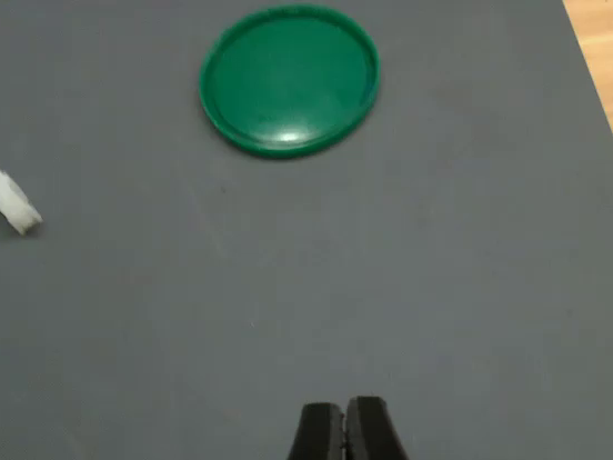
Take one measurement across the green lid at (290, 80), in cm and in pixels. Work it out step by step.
True size ≈ 8.8 cm
Opposite edges: (199, 95), (380, 67)
Size in pixels = √((380 − 199)² + (95 − 67)²) = 183 px
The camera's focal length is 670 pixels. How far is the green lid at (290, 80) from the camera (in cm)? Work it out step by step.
Depth = focal length × true size ÷ size in pixels = 670 × 8.8 ÷ 183 = 32.2 cm
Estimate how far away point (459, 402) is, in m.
0.260
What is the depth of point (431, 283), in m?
0.282
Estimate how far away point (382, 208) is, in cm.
30.0
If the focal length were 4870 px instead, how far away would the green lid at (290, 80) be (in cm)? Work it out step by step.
Depth = focal length × true size ÷ size in pixels = 4870 × 8.8 ÷ 183 = 234.2 cm
